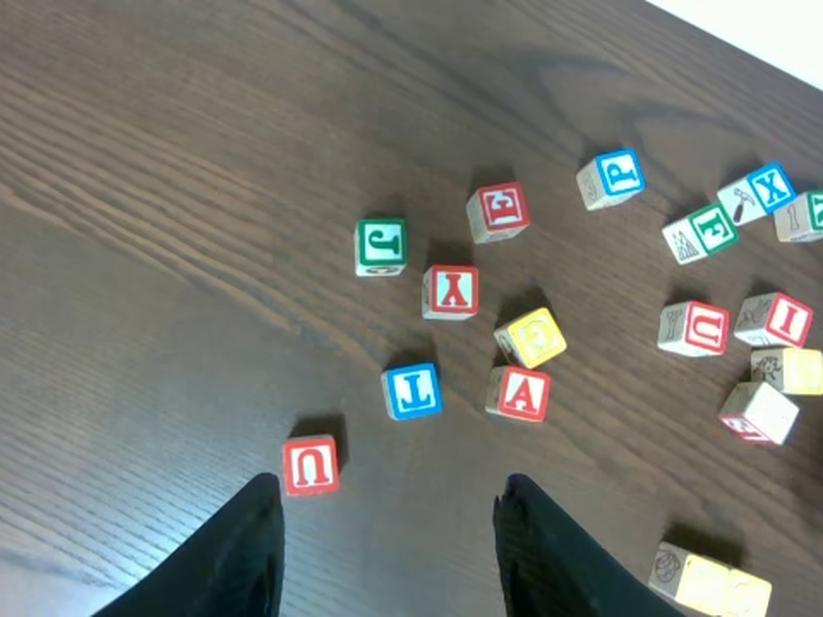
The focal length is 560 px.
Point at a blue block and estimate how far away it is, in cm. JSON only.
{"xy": [410, 383], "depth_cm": 33.8}
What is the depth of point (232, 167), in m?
0.37
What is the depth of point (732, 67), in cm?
43.4
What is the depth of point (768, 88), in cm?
43.6
